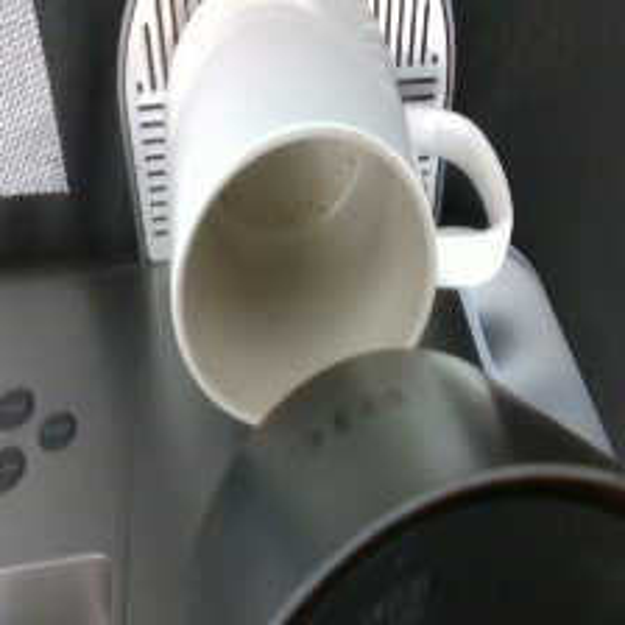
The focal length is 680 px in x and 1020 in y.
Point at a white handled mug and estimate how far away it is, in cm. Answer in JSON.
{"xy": [308, 238], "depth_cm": 32.5}
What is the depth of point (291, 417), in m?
0.136
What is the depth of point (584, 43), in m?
0.343
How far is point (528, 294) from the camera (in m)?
0.360
